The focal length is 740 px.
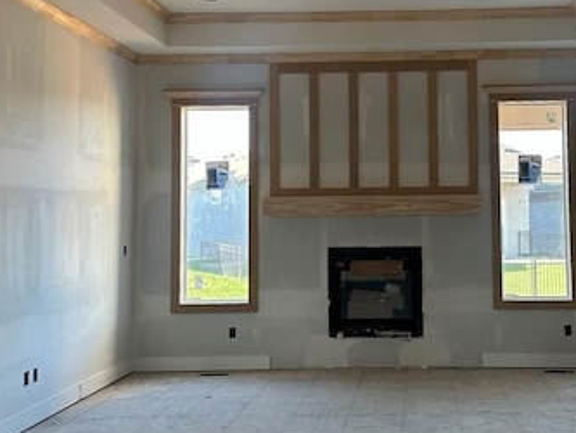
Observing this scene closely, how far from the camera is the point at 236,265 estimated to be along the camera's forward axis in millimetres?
7422

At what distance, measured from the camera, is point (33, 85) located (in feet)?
18.4

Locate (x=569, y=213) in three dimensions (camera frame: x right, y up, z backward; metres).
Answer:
(2.71, 0.02, -6.85)

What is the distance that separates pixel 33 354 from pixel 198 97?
291 cm

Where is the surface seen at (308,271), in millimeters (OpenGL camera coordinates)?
(213, -524, -7255)

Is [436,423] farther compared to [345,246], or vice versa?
[345,246]

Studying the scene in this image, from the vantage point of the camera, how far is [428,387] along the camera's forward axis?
20.5 ft

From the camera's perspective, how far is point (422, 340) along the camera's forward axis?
708 cm

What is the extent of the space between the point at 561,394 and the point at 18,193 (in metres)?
4.38

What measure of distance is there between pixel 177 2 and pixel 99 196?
1.81 meters

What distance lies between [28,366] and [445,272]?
12.0 ft

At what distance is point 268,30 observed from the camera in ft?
22.4

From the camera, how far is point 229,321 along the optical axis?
24.1 feet

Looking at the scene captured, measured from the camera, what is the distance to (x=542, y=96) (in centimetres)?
685

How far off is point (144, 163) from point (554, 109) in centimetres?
406

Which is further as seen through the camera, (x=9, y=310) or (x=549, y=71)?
(x=549, y=71)

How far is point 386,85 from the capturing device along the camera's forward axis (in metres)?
7.12

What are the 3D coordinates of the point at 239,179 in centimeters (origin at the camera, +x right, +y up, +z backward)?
(-46, 37, -746)

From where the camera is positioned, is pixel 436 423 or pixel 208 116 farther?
pixel 208 116

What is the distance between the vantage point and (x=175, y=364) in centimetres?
742

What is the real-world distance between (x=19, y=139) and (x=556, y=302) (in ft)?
15.8
